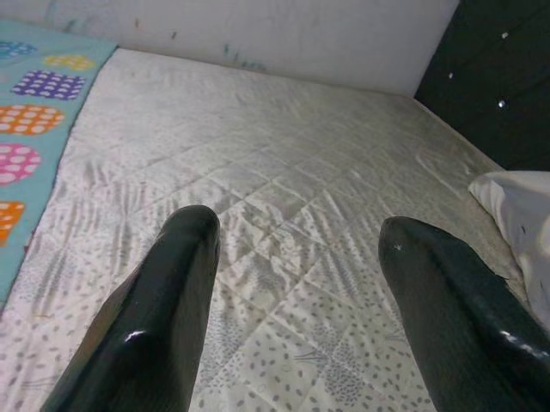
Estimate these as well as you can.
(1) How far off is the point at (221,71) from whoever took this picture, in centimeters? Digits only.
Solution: 121.4
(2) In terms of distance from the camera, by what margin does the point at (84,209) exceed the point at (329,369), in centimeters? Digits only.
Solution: 11.3
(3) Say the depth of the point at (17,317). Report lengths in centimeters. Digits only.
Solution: 40.2
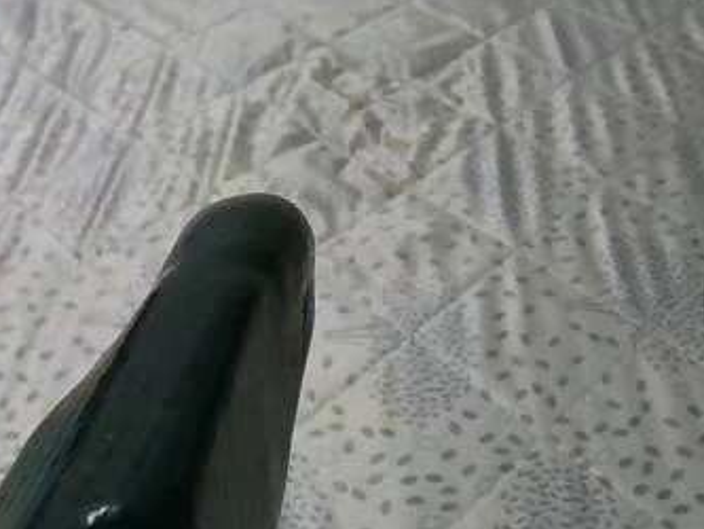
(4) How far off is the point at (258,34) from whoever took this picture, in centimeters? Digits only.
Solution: 76.3
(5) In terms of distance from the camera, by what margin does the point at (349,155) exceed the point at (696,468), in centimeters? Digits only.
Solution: 20.2
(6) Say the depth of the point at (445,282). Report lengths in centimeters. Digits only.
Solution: 53.8
